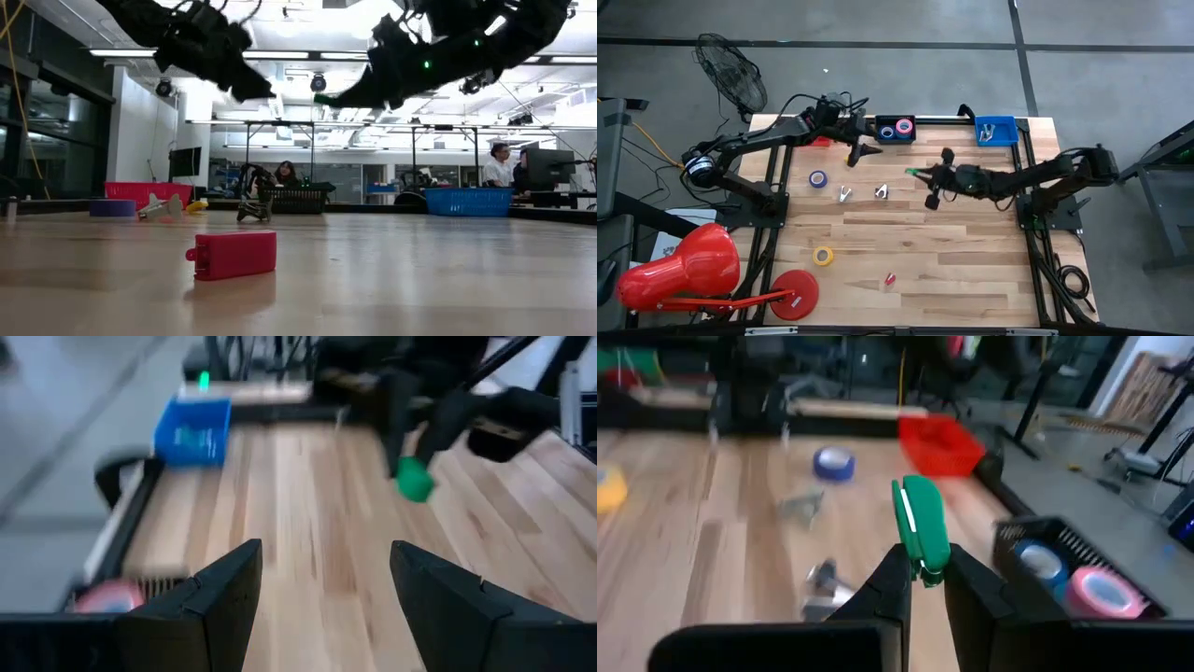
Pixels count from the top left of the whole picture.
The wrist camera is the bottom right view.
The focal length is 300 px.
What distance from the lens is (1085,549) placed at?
1.172 ft

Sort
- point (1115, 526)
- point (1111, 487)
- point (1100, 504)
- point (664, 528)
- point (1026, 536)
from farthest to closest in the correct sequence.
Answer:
point (1111, 487)
point (1100, 504)
point (1115, 526)
point (1026, 536)
point (664, 528)

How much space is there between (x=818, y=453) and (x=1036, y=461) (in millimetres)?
2948

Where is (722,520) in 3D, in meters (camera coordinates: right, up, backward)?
(-0.202, -0.018, -0.339)

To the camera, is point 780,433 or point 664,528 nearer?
point 664,528

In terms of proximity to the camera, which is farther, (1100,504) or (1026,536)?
(1100,504)

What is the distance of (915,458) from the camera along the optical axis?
1.705 ft

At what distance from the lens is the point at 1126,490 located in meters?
2.831

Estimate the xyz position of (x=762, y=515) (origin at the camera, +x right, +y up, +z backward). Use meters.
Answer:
(-0.166, -0.013, -0.361)

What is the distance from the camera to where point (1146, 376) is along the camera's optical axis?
458.6 cm

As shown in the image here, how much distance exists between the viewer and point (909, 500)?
0.361 ft

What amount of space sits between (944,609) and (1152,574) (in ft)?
7.198

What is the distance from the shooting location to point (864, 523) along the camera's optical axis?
1.264 ft

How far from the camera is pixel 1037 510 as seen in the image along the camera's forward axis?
2.219 m

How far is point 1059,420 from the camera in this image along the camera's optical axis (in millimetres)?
4440

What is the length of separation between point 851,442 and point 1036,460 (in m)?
2.857

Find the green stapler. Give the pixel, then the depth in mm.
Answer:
(921,527), 102 mm

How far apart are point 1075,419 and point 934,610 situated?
207.48 inches
